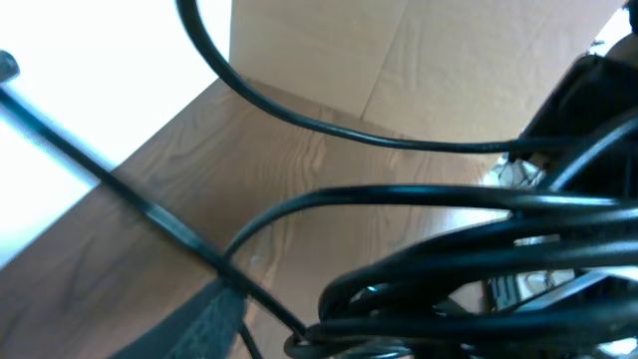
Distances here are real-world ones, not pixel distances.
What distance is there between point (129, 324) and point (143, 244)? Reply in plain English.
A string stretched from point (129, 324) to point (143, 244) would measure 12.5 cm.
Is it point (466, 81) or point (143, 244) that's closer to the camera? Reply in plain English.
In the depth comparison of point (466, 81) and point (143, 244), the closer one is point (143, 244).
Tell me the distance between the camera and point (100, 243). Reply in plain English.
The camera sees point (100, 243) at a depth of 49.6 cm.
How much distance separates the camera from point (449, 104)? Reply in plain English.
The camera is separated from point (449, 104) by 84.9 cm.
So how far away from us is point (231, 116) in this picture? Reply in plain English.
Point (231, 116) has a depth from the camera of 79.7 cm.
Please report the distance between the lens and point (198, 67). Reply in plain English.
As far as I can tell, point (198, 67) is 77.0 cm from the camera.
Camera distance of point (129, 324)? Reply in plain English.
As far as I can tell, point (129, 324) is 43.1 cm from the camera.
How far are point (449, 104) and point (100, 243) from each other? Reply in plain English.
From point (449, 104) to point (100, 243) it is 82.0 cm.
